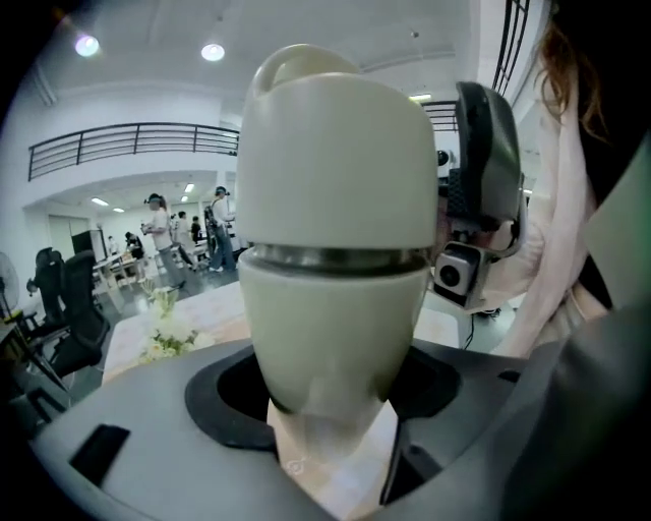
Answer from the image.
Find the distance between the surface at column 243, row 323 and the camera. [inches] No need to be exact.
Approx. 13in
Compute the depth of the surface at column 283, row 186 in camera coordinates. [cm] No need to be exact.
Approx. 4cm
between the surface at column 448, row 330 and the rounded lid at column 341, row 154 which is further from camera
The surface at column 448, row 330
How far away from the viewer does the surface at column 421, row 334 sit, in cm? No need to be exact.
Approx. 29cm
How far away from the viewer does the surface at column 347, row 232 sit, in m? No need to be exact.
Approx. 0.04m
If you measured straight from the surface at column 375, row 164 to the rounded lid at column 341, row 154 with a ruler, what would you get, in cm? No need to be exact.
Approx. 1cm
